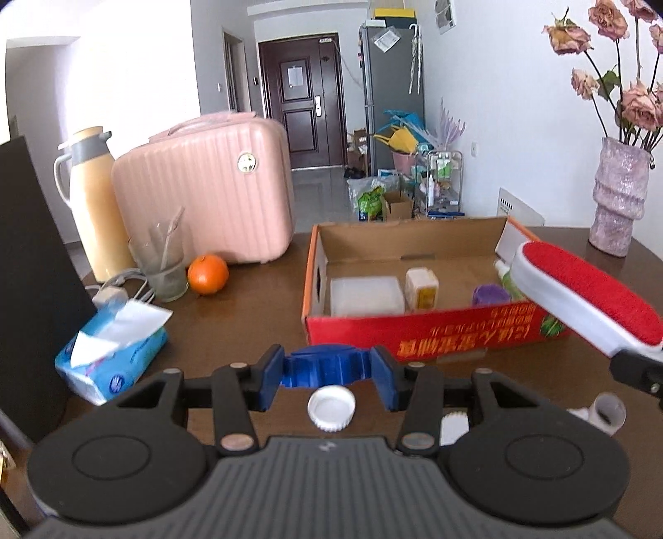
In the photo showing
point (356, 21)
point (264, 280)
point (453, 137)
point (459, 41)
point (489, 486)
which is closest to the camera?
point (489, 486)

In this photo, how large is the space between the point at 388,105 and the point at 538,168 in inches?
80.68

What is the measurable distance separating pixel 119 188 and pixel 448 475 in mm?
579

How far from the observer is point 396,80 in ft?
8.271

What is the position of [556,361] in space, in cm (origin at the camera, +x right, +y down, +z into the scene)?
(26.8, 10.1, 28.1)

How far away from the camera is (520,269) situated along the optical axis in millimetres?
176

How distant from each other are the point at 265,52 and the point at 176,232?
4750mm

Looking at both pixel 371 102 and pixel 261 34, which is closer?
pixel 371 102

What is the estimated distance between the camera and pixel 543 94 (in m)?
0.868

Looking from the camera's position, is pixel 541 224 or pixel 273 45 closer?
pixel 541 224

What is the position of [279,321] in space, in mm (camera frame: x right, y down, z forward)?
(-64, 60, 398)

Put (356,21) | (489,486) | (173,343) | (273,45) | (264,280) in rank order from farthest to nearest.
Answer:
(273,45)
(356,21)
(264,280)
(173,343)
(489,486)

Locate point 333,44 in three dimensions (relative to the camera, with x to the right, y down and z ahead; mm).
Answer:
(72, -3448, 3674)

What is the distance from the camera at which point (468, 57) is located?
57.01 inches

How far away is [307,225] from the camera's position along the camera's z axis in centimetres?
279.4

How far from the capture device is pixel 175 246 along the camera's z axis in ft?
1.504

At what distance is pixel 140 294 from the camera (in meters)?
0.487

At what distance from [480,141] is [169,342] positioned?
1.881 metres

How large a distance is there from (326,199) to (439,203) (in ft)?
5.151

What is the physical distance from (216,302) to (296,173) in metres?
4.487

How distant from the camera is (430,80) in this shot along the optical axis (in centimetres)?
227.7

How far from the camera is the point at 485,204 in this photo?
1646 mm

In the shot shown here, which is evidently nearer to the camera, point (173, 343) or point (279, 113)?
point (173, 343)
